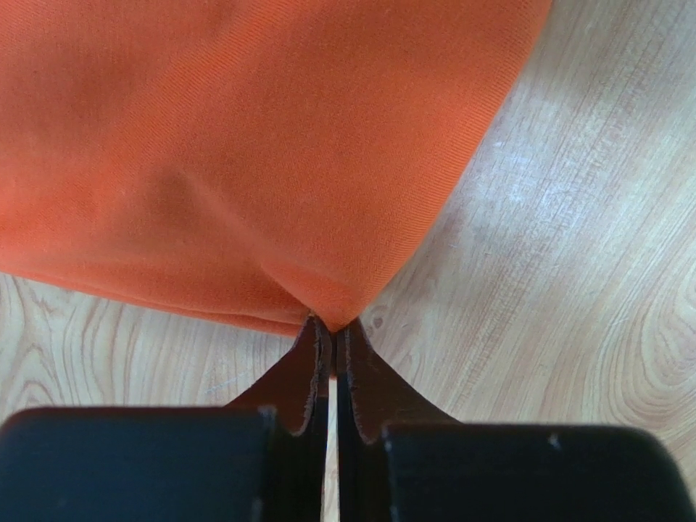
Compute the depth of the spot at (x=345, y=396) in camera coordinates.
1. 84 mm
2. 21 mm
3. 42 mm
1.
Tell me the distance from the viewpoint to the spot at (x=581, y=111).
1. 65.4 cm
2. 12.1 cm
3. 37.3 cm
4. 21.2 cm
2.
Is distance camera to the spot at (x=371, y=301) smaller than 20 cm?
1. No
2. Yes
2.
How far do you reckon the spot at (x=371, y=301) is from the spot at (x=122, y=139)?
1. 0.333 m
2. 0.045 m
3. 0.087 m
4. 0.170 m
3.
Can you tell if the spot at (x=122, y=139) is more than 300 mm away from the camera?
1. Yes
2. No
2.
